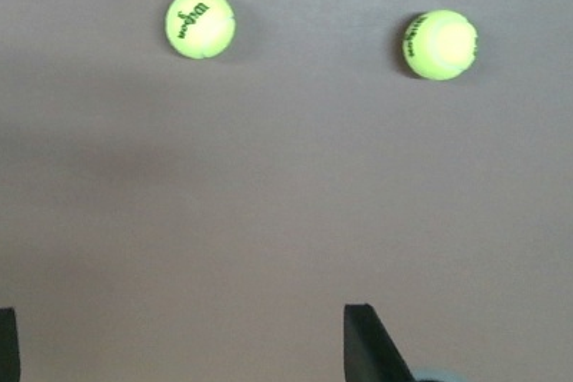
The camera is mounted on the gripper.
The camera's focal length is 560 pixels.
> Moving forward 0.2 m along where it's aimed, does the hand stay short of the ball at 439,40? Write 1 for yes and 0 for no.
1
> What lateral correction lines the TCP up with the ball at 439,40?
Measured sideways from the fingers, the position of the ball at 439,40 is 22.7 cm to the right.
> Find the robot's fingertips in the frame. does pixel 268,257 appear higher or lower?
In the frame, pixel 268,257 appears higher than the robot's fingertips.
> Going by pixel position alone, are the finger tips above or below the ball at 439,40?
The finger tips appear below the ball at 439,40 in the image.
